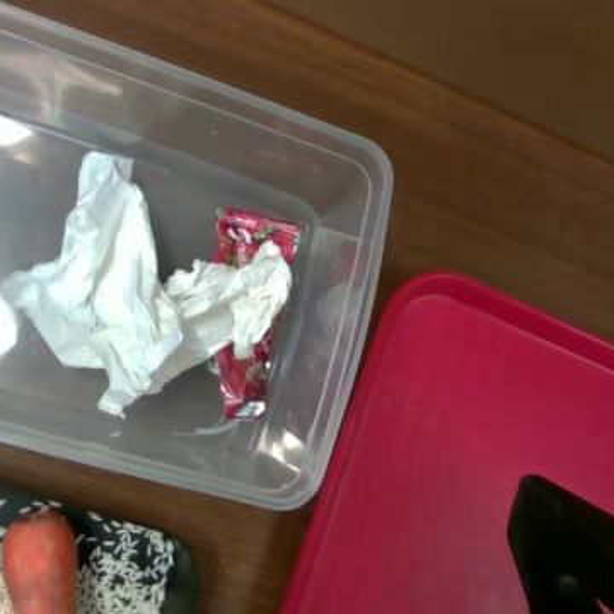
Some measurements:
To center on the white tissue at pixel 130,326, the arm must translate left.
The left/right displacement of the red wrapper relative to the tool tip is 0.001 m right.
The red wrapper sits 0.346 m from the camera.
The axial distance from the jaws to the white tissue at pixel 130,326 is 0.198 m.
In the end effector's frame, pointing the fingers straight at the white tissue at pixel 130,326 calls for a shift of 0.063 m left and 0.070 m down.
